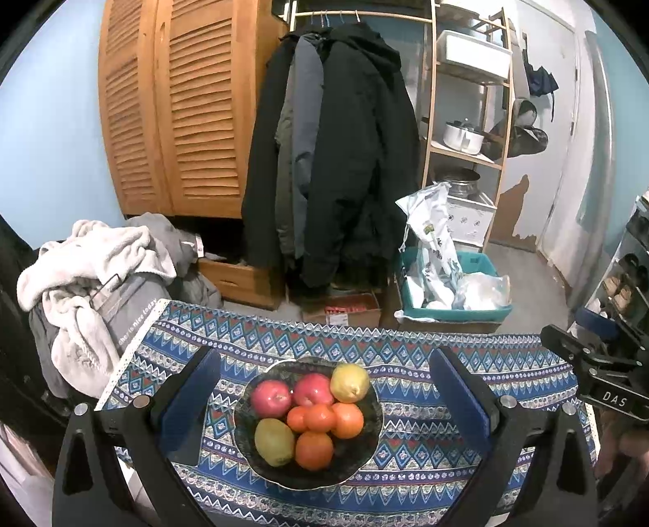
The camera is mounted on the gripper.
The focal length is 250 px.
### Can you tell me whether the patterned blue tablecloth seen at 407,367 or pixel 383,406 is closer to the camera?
pixel 383,406

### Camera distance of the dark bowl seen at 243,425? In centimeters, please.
34.1

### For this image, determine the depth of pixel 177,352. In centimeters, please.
46.6

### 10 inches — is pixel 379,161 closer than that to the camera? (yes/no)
no

